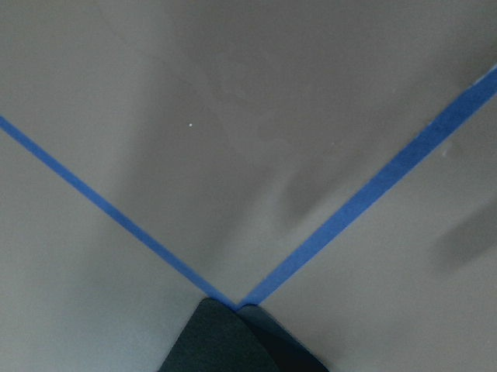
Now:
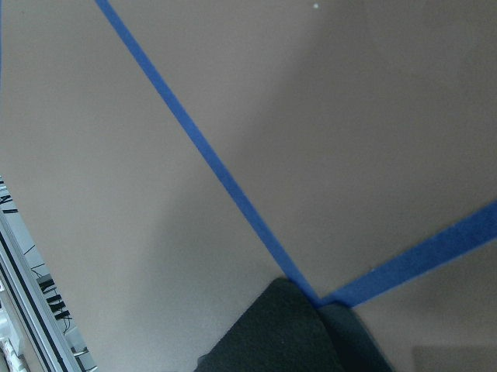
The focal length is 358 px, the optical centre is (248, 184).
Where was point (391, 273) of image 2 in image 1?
[277, 276]
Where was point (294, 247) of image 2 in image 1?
[209, 274]
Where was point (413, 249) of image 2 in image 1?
[286, 258]
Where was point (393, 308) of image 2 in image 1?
[283, 297]
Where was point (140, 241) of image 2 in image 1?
[67, 300]
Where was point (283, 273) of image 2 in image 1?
[205, 294]
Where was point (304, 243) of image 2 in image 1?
[216, 270]
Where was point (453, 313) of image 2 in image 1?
[317, 290]
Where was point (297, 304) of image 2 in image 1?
[221, 313]
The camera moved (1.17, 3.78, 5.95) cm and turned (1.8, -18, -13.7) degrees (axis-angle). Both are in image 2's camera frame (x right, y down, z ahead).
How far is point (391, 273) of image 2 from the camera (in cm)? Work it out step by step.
Match in image 1: (277, 276)
Lens distortion: small
With the camera's turn undone = (277, 276) rotated by (-1.8, 18, 13.7) degrees = (370, 314)
Shift in y = 314 - 273 = 41 px
Pixels from centre = 314 - 184 = 130 px
Depth = (focal length * move down - pixels from centre * move ahead) / shift = (358 * 3.78 - 130 * 5.95) / 41 = (1353.24 - 773.5) / 41 = 579.74 / 41 = 14.1 cm
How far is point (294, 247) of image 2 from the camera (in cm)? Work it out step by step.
Match in image 1: (209, 274)
Lens distortion: small
With the camera's turn undone = (209, 274) rotated by (-1.8, 18, 13.7) degrees = (300, 288)
Shift in y = 288 - 247 = 41 px
Pixels from centre = 288 - 184 = 104 px
Depth = (focal length * move down - pixels from centre * move ahead) / shift = (358 * 3.78 - 104 * 5.95) / 41 = (1353.24 - 618.8) / 41 = 734.44 / 41 = 17.9 cm
